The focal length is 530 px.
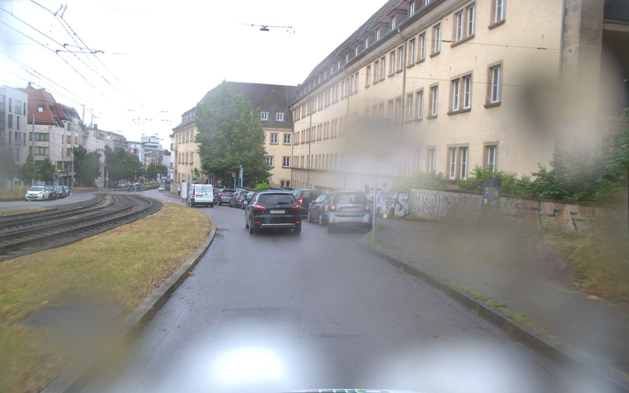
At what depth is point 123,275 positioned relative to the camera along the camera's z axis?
8.15 m

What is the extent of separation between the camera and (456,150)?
103 feet

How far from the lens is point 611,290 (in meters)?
7.03

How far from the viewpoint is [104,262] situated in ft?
30.9

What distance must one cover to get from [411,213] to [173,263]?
17953 millimetres

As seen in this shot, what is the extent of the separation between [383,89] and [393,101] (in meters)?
3.11

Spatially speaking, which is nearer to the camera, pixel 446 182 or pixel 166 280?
pixel 166 280

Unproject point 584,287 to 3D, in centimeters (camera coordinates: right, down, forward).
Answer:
(372, 126, 742)

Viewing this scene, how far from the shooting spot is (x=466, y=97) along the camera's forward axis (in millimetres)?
30455

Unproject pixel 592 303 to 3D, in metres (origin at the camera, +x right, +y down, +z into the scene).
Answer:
(3.34, 1.28, 6.47)

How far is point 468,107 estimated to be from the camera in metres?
29.4

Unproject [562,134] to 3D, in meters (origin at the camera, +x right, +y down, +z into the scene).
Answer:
(9.91, -2.30, 21.63)

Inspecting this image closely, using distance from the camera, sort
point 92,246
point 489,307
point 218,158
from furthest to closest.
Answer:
point 218,158, point 92,246, point 489,307

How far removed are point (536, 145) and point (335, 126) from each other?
39.6 metres

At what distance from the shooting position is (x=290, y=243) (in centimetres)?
1458

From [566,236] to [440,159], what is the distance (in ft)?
82.1

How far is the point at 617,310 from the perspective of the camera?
6034 millimetres

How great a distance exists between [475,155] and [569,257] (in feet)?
70.3

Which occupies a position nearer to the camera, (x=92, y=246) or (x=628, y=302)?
(x=628, y=302)

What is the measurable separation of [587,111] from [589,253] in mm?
15178

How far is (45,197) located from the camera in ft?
179

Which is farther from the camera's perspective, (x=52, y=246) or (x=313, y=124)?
(x=313, y=124)

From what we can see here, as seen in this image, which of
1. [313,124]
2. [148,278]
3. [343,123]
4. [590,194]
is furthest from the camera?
[313,124]
